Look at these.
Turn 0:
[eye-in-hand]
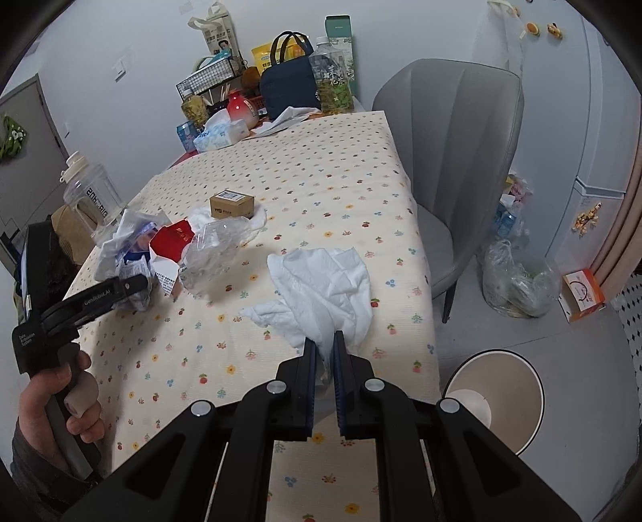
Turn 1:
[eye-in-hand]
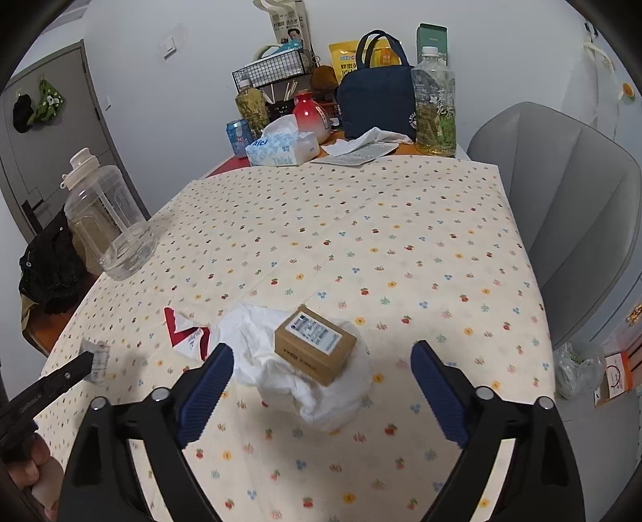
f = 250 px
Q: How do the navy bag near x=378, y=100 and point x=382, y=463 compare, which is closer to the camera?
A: point x=382, y=463
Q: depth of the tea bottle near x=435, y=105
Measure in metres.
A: 0.34
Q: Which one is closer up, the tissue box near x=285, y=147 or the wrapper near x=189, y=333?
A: wrapper
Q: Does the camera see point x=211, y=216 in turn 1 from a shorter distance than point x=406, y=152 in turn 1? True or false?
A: true
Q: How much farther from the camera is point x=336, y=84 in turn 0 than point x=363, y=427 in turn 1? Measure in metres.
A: 0.34
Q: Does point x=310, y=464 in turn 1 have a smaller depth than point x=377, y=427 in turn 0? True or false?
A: false
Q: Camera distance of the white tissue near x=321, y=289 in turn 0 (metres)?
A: 0.15
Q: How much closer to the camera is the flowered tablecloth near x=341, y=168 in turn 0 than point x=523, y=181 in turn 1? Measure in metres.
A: 0.07
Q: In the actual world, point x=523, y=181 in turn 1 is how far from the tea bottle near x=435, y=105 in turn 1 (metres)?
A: 0.28
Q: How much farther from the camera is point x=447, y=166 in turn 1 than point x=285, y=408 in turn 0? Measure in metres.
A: 0.29
